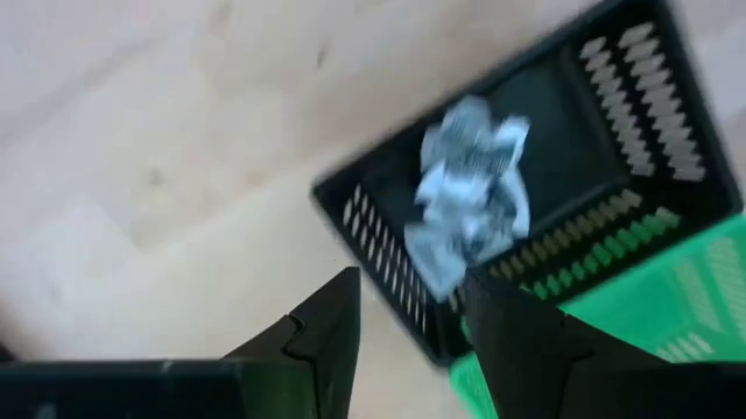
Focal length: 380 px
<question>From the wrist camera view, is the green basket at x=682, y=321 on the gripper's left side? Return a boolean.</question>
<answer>False</answer>
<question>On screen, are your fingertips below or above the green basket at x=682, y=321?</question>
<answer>The fingertips appear above the green basket at x=682, y=321 in the picture.</answer>
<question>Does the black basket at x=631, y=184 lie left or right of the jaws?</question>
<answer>Right, that's it.</answer>
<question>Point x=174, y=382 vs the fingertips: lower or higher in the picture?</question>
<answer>In the picture, point x=174, y=382 appears lower than the fingertips.</answer>
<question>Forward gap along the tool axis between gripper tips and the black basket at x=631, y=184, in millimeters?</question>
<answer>It's 95mm.</answer>
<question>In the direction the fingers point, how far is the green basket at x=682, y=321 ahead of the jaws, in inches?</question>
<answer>3.9in in the pointing direction.</answer>
